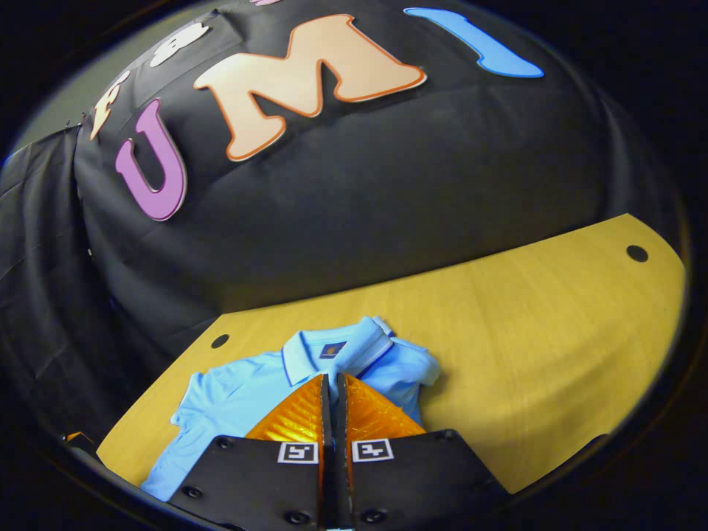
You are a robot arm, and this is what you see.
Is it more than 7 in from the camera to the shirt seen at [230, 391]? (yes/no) Yes
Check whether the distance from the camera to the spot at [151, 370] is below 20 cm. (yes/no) No
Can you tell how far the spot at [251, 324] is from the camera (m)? 0.469
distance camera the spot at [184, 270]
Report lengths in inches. 18.3
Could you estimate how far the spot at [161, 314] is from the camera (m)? 0.554
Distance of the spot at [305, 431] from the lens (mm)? 75
